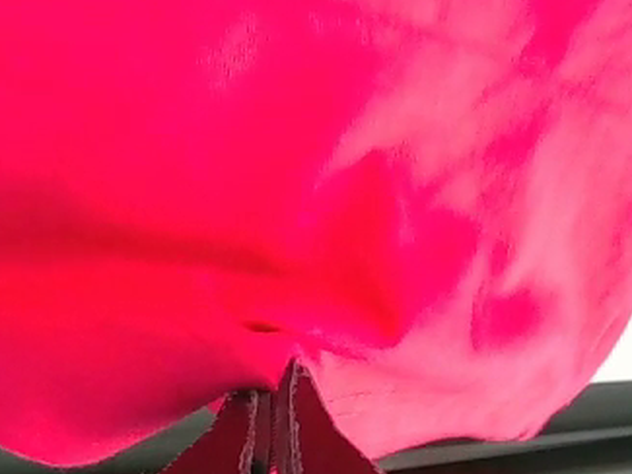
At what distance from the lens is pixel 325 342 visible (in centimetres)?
16.2

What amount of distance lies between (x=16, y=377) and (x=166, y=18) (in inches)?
2.93

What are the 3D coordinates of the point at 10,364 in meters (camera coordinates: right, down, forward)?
(-0.060, 0.025, 0.144)

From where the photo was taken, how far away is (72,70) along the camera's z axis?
0.135 metres

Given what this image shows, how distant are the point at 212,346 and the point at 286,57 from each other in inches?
2.27

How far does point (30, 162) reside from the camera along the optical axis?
137 millimetres

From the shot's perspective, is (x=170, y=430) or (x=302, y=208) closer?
(x=302, y=208)

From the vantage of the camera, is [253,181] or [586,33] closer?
[253,181]

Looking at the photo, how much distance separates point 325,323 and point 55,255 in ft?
0.187

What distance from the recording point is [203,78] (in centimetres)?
14.4

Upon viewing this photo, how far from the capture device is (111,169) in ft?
0.470

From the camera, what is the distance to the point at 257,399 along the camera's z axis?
0.121m

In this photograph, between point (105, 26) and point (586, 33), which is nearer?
point (105, 26)

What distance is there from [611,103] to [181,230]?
108mm

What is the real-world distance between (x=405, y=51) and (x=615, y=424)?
0.545ft

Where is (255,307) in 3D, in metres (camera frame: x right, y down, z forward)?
(-0.012, 0.015, 0.154)

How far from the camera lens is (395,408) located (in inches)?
7.64

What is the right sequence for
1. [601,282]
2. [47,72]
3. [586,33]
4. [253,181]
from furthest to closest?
[601,282] > [586,33] > [253,181] > [47,72]

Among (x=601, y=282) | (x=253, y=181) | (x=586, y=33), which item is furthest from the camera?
(x=601, y=282)

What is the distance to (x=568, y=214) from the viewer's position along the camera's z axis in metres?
0.197

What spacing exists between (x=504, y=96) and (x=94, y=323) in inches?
4.04

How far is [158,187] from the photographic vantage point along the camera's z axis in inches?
5.80

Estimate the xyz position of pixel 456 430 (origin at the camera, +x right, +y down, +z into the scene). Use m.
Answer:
(0.040, 0.055, 0.215)
